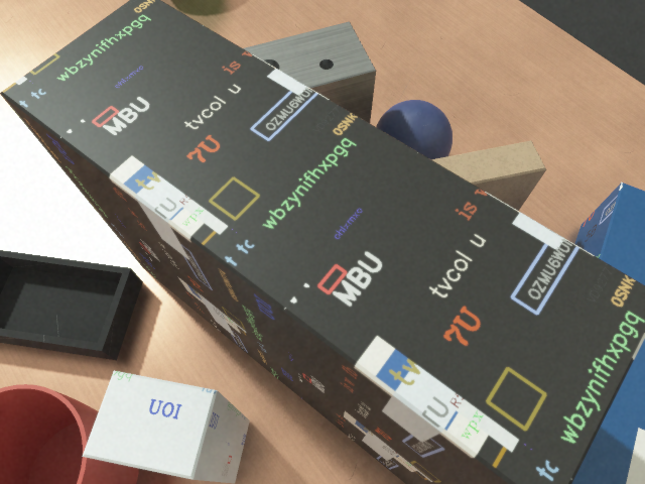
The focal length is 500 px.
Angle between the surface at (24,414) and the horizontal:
87°
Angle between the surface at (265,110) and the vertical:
90°
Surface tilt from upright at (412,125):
70°
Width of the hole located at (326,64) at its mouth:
0.6 centimeters
